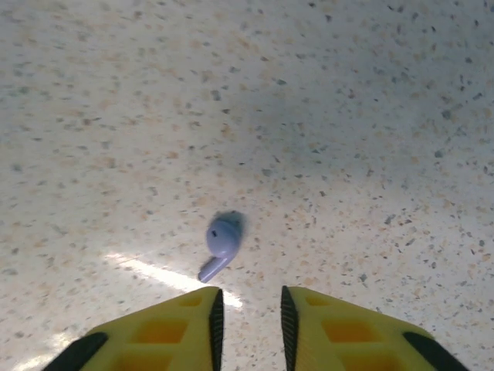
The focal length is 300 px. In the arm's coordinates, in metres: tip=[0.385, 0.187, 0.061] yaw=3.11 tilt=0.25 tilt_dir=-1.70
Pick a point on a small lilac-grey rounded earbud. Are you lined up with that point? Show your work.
Small lilac-grey rounded earbud: at (224, 235)
Going straight down, the gripper lands at: (249, 237)
Gap right in the image ≈ -0.011 m
Gap up in the image ≈ 0.004 m
Image right, in the arm's axes = (cos(yaw), sin(yaw)) = (cos(3.11), sin(3.11)) = (-1.000, 0.032)
Image up, in the arm's axes = (-sin(yaw), cos(yaw)) = (-0.032, -1.000)
Move = gap right × image right + gap up × image up = -0.011 × (-1.000, 0.032) + 0.004 × (-0.032, -1.000) = (0.011, -0.004) m
Goal = tip + move = (0.385, 0.187) + (0.011, -0.004) = (0.396, 0.183) m
Distance to move = √(0.011² + (-0.004)²) = 0.012 m
Lined up (within 0.02 m)? 0.012 < 0.02, so yes
